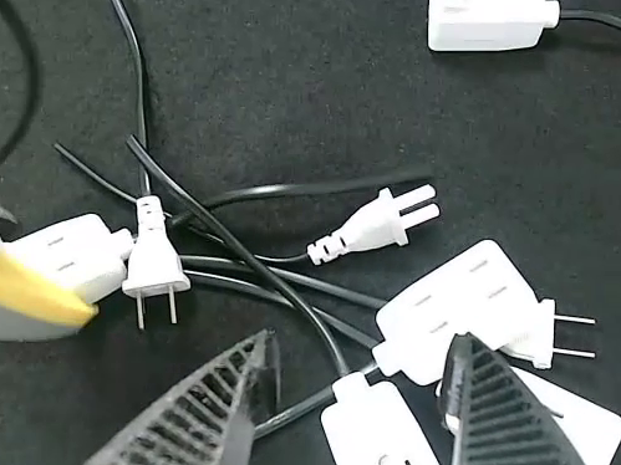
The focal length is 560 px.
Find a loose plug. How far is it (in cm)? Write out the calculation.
Position in the image: (377, 220)
Opposite edges: (343, 255), (432, 188)
Apparent size = √((432 − 343)² + (255 − 188)²) = 111 px
Physical size ≈ 4.3 cm
Distance from the camera = focal length × physical size ÷ apparent size = 560 × 4.3 ÷ 111 = 21.7 cm
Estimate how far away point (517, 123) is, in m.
0.245
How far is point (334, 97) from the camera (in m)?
0.254
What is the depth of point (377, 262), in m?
0.224
